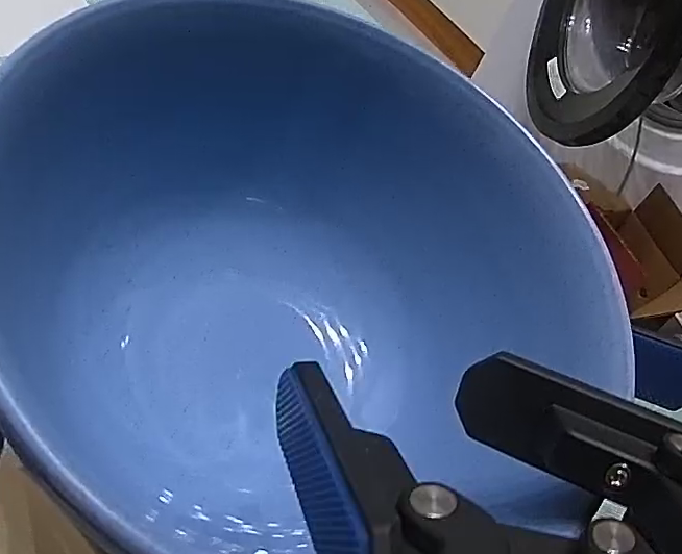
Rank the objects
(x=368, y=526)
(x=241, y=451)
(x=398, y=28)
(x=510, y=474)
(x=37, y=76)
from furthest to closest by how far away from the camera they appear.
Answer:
(x=398, y=28) > (x=241, y=451) > (x=510, y=474) > (x=37, y=76) > (x=368, y=526)

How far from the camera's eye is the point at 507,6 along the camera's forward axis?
50.21 inches

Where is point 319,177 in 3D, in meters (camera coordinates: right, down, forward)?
(-0.007, -0.033, 0.211)

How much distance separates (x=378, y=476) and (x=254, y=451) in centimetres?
9.2

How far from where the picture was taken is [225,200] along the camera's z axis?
20.3cm

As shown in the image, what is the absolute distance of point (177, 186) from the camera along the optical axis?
19.0 centimetres

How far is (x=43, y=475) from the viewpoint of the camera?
84 millimetres

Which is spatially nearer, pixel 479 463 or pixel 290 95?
pixel 479 463

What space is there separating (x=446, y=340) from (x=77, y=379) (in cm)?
11.0

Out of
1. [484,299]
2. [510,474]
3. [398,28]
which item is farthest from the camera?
[398,28]

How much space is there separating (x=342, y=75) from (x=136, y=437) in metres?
0.13

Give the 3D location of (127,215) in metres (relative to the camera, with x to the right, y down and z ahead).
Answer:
(-0.061, -0.018, 0.177)

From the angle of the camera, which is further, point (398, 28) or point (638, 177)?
point (398, 28)

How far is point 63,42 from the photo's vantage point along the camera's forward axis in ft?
0.44

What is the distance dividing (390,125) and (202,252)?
0.07 metres

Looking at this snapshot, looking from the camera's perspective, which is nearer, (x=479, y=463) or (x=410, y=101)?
(x=479, y=463)

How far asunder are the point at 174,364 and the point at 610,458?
0.12 meters

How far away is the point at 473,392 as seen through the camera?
0.14m

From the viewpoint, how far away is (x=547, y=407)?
12.6cm

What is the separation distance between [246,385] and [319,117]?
8.8 cm

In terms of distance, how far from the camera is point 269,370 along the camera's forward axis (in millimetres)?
193

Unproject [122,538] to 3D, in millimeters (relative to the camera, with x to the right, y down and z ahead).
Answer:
(-29, 39, 83)

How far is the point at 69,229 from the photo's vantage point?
6.02 inches
